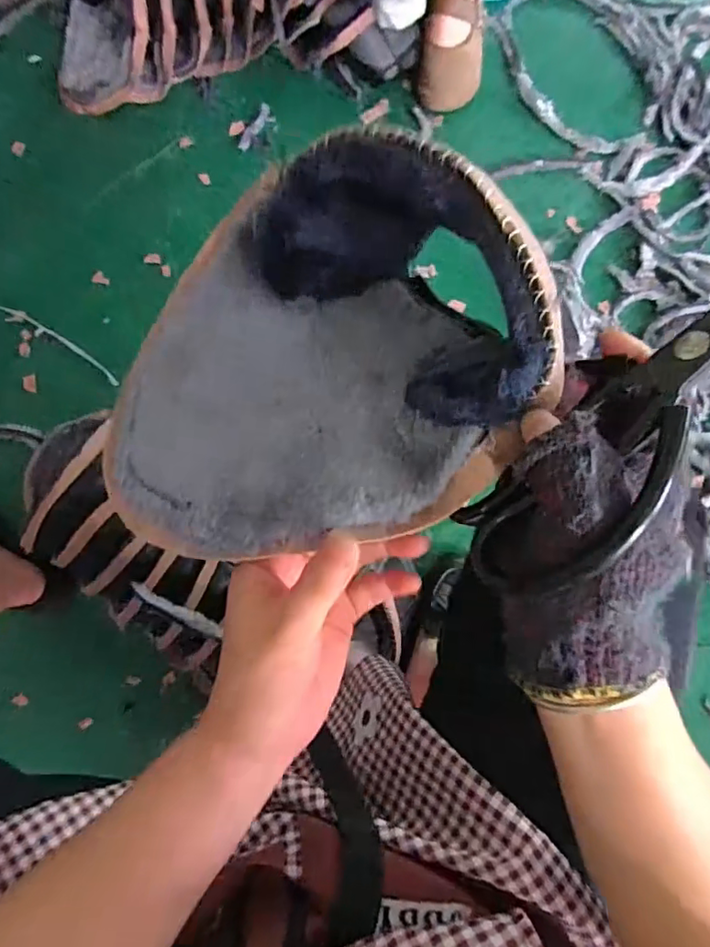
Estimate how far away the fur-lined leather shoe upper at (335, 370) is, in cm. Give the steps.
Edges: (126, 376), (564, 373)
Actual size ~ 21.0 cm
Apparent size = sqrt((564 - 126)**2 + (376 - 373)**2) = 438 px
Focal length ~ 560 px
Distance = focal length * actual size / apparent size = 560 * 21.0 / 438 = 26.8 cm
